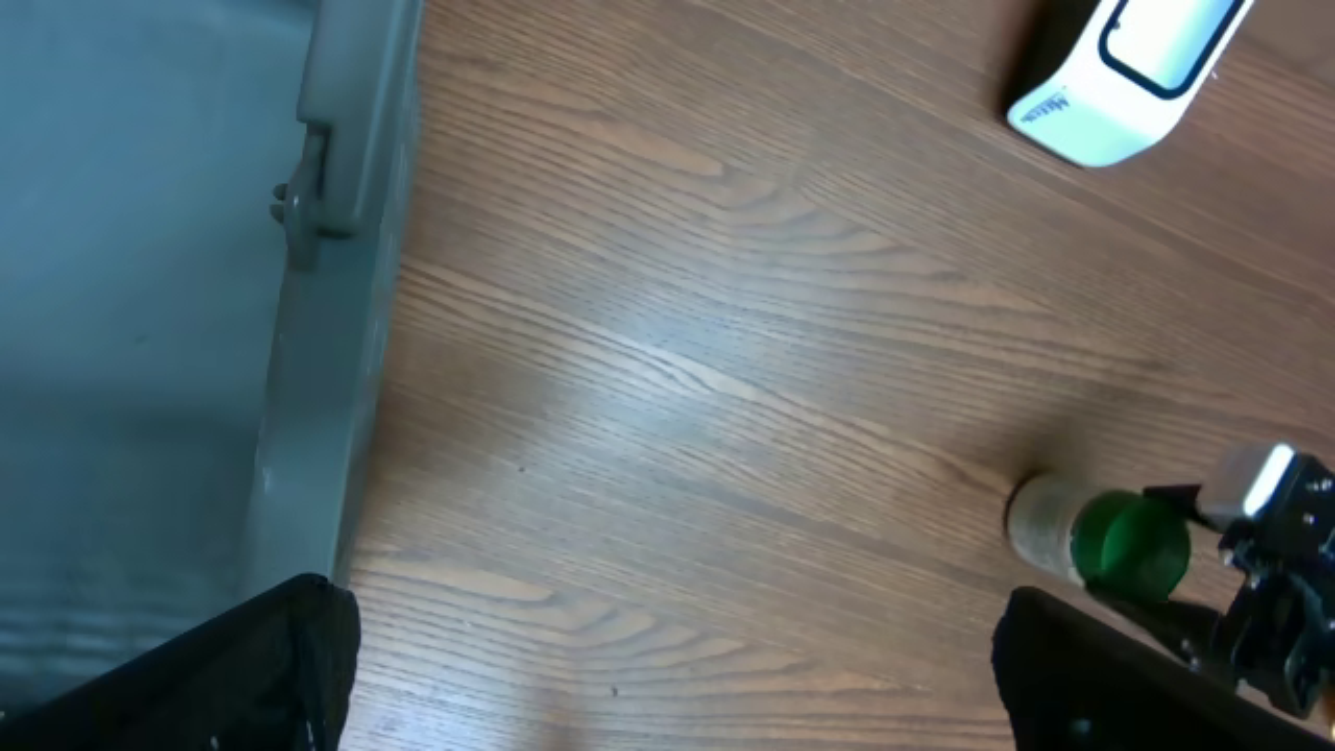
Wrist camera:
Q: Could you tell me the width of the green-lidded jar?
A: 2.3 inches or so.
Q: Say the depth of the grey bin.
A: It's about 14.1 inches away.
